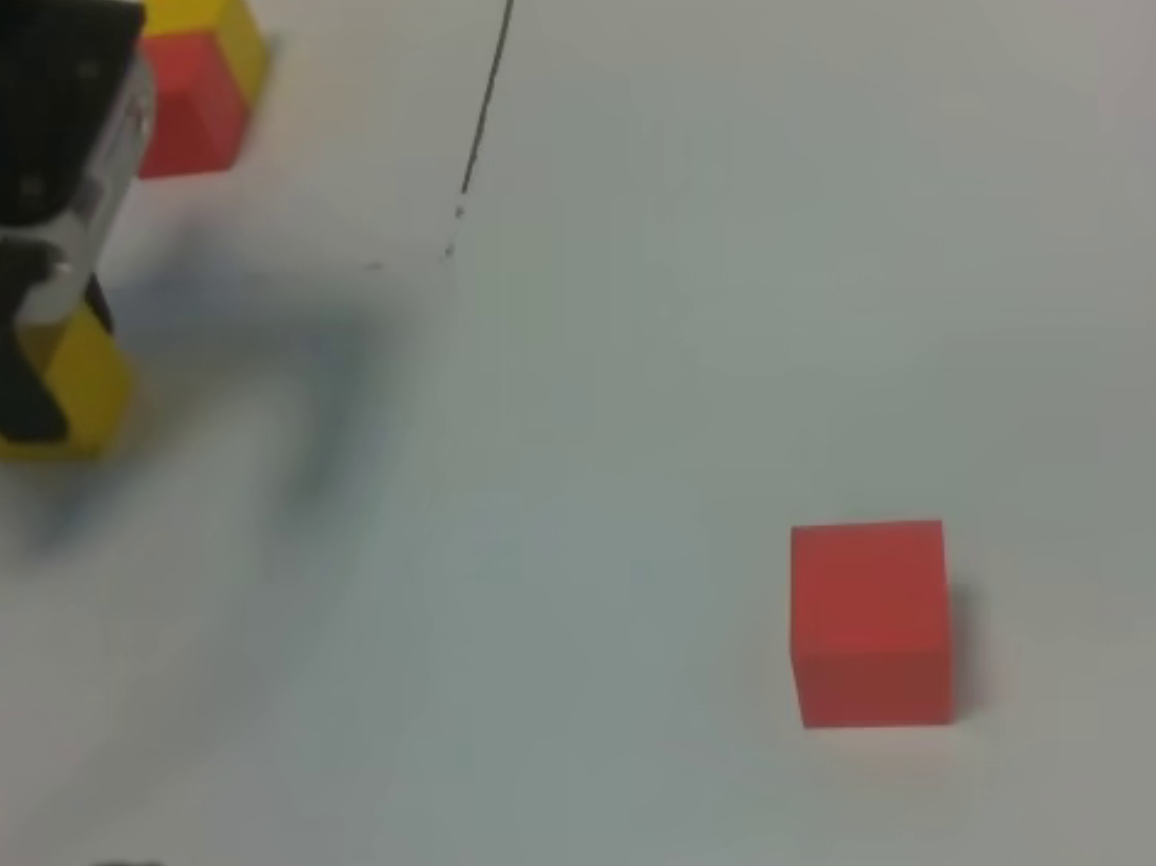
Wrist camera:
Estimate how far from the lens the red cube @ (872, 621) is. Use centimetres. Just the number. 37.3
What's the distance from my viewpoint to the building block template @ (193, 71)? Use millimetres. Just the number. 564
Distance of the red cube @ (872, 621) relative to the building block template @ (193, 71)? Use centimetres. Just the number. 35.6
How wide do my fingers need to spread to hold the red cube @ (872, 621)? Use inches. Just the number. 1.6
